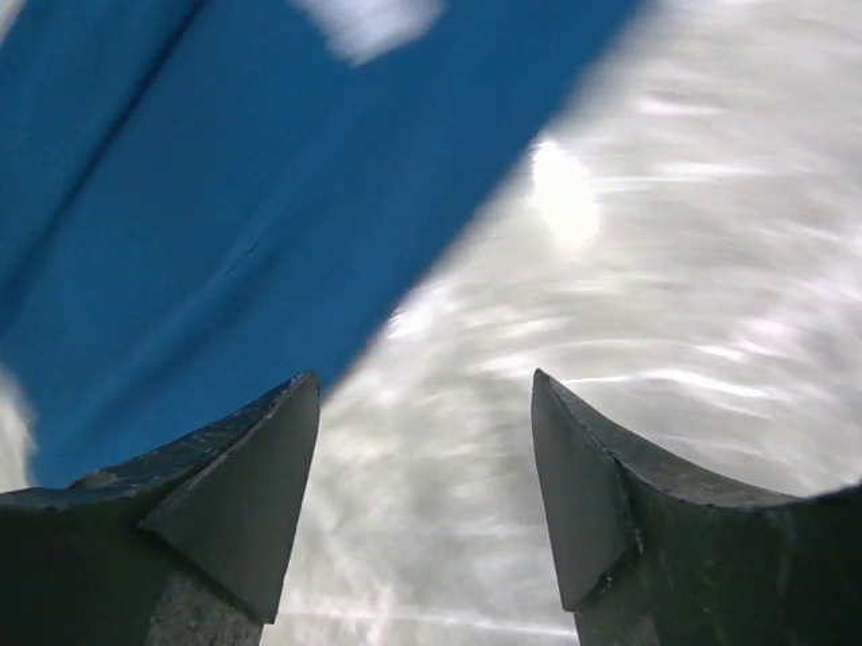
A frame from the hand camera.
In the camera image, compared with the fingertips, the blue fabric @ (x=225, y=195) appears higher.
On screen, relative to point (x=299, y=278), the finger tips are lower.
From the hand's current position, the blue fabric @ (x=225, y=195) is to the left.
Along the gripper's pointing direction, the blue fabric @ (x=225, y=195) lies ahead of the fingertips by 12.2 cm.
